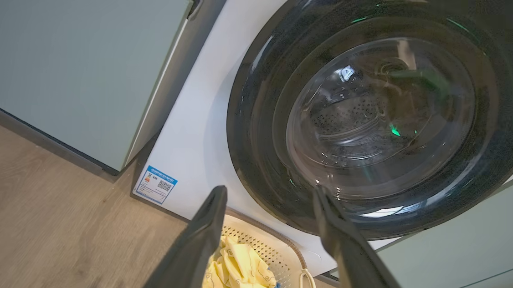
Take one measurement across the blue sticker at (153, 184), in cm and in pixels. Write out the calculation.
Physical span ≈ 6.6 cm
Edges: (142, 179), (169, 193)
Apparent span = √((169 - 142)² + (193 - 179)²) = 30 px
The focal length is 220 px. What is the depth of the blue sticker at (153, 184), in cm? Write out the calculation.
Distance = focal length × physical span / apparent span = 220 × 6.6 / 30 = 48.4 cm
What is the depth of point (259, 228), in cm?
54.9
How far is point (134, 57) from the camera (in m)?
0.336
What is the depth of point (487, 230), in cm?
49.9
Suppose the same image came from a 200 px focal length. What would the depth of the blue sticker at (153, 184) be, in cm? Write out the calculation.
Distance = focal length × physical span / apparent span = 200 × 6.6 / 30 = 44.0 cm
